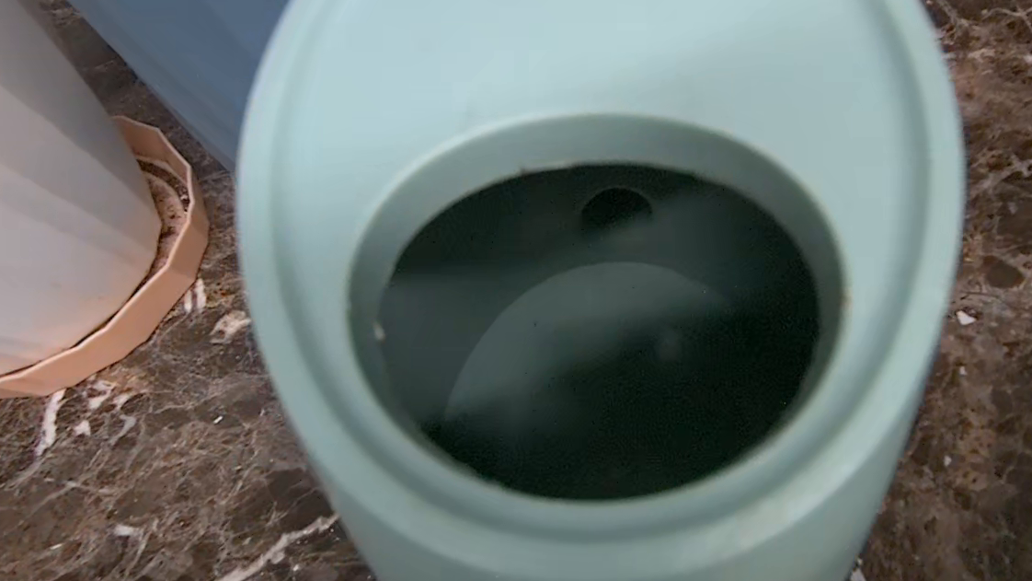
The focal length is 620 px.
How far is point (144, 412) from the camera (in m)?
0.245
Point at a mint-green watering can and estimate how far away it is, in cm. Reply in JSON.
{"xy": [565, 37], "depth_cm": 7.7}
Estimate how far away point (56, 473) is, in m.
0.234
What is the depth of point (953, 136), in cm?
6.5
